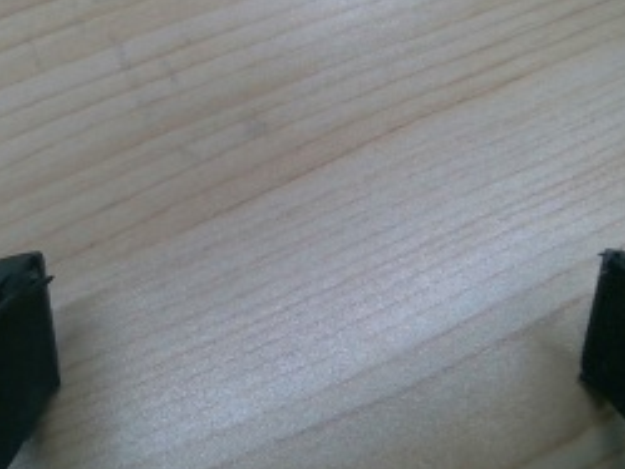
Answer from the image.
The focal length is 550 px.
Is the spot at pixel 76,36 further away from the camera than the spot at pixel 435,374?
1) No
2) Yes
2) Yes

Depth estimate for the spot at pixel 415,369, please.
1) 160 mm
2) 99 mm
3) 259 mm
4) 61 mm
2) 99 mm

What depth does the camera see the spot at pixel 94,465 at?
1) 87 mm
2) 25 mm
3) 13 mm
4) 47 mm
1) 87 mm

How far off is the spot at pixel 377,221 from whoever took this picture?
1) 112 mm
2) 362 mm
3) 201 mm
4) 649 mm
1) 112 mm

how far away is the spot at pixel 387,369 from the camera in this shot
1) 99 mm
2) 45 mm
1) 99 mm

Can you tell how far the spot at pixel 335,96 is from the camera?
1) 221 mm
2) 72 mm
3) 126 mm
3) 126 mm

Between the spot at pixel 377,221 and the spot at pixel 94,465, what's the distance?
1) 33 mm
2) 69 mm
2) 69 mm

